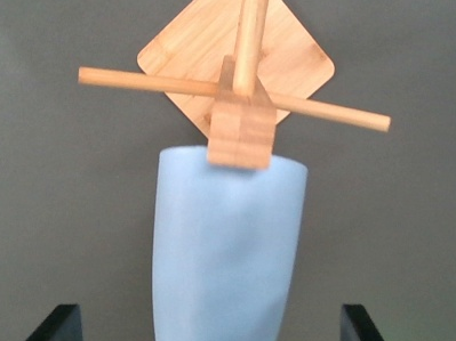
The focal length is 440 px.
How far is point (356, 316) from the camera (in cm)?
13.8
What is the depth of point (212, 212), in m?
0.190
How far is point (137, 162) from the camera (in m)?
0.527
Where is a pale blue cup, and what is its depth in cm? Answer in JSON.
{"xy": [226, 220], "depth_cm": 19.0}
